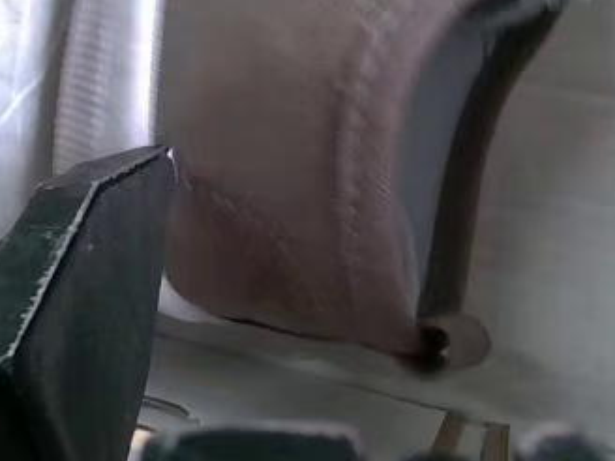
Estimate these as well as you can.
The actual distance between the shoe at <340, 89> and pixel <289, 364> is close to 6.0 cm.
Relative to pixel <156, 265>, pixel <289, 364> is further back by 4.2 cm.
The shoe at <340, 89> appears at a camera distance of 9.8 cm.
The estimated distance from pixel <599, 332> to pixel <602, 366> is 0.6 cm.
